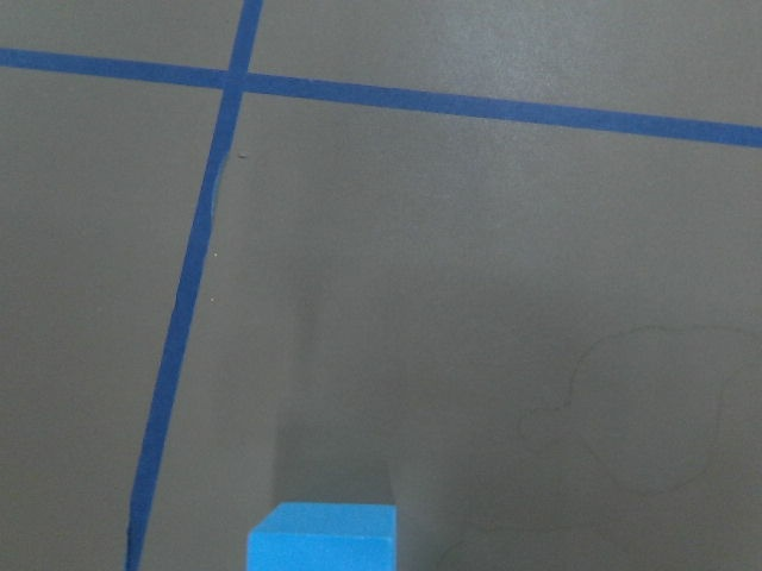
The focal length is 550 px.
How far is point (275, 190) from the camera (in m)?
0.259
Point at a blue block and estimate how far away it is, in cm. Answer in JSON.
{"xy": [303, 535], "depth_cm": 18.7}
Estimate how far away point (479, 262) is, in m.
0.247
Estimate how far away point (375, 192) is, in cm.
25.6
